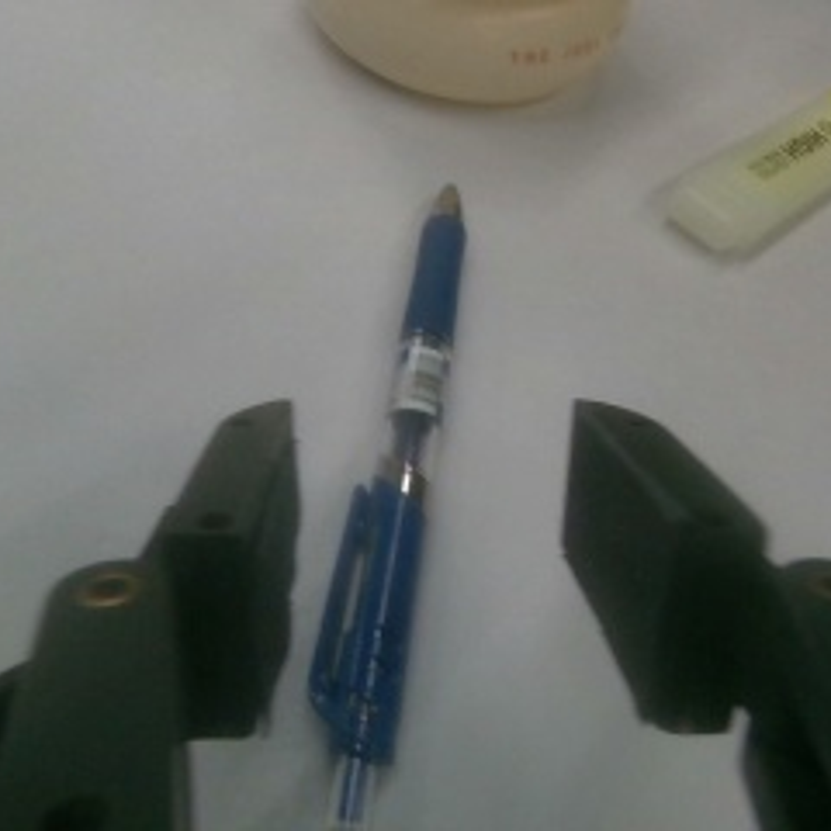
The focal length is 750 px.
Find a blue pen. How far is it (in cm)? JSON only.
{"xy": [358, 673], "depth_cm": 12.6}
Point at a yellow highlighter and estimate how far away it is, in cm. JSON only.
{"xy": [766, 181], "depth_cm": 20.2}
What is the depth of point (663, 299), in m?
0.193
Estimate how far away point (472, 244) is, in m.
0.196
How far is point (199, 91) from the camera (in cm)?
21.7
